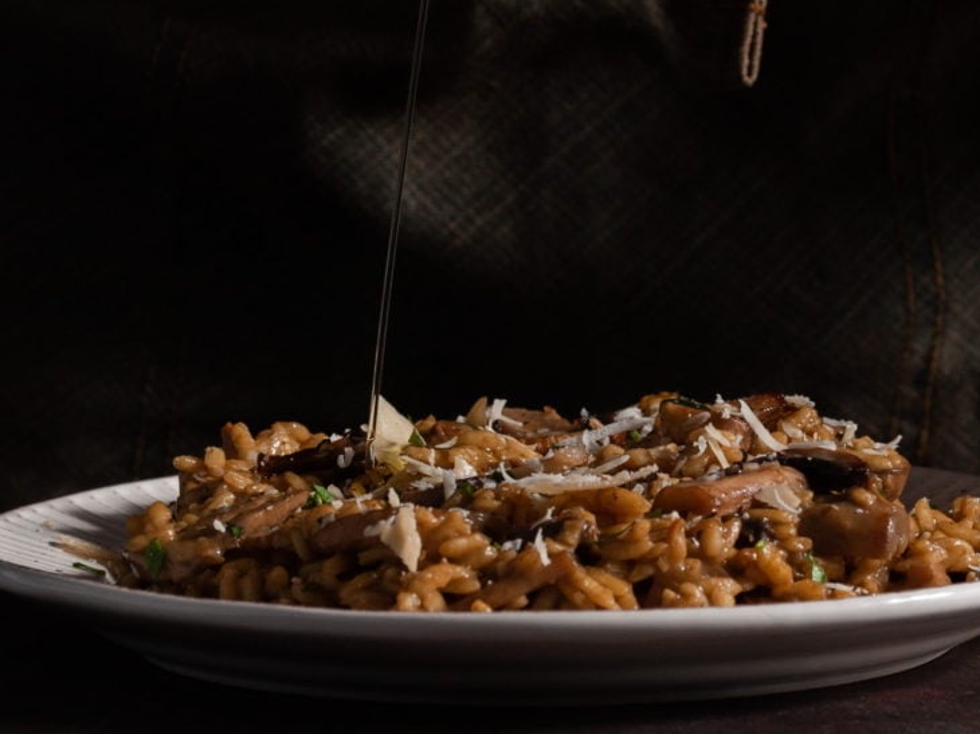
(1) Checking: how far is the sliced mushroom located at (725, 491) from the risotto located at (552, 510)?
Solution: 3.8 cm
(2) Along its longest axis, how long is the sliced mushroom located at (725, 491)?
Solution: 3.3 cm
